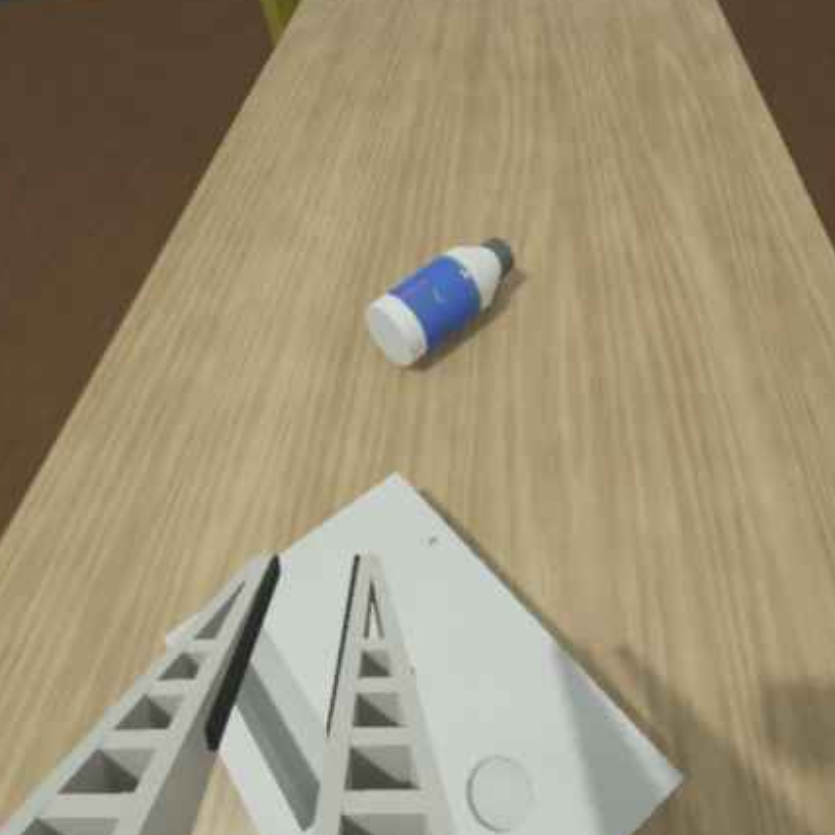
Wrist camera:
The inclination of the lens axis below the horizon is 51 deg.
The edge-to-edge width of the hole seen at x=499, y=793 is 2.8 centimeters.
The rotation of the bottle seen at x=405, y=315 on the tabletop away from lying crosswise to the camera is 42 deg.
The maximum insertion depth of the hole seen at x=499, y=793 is 0.5 centimeters.
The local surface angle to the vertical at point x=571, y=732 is 90 deg.
